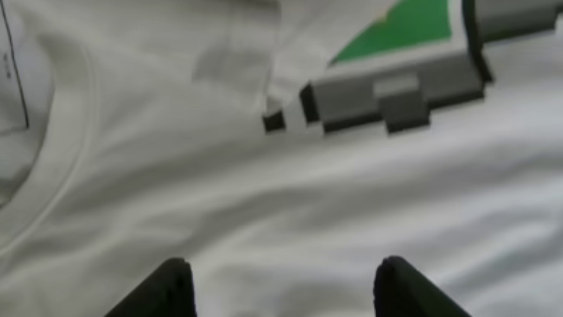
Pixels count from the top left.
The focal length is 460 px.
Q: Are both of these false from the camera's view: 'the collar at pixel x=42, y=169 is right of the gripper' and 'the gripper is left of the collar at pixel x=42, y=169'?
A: yes
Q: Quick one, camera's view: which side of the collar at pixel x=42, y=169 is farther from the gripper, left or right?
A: left
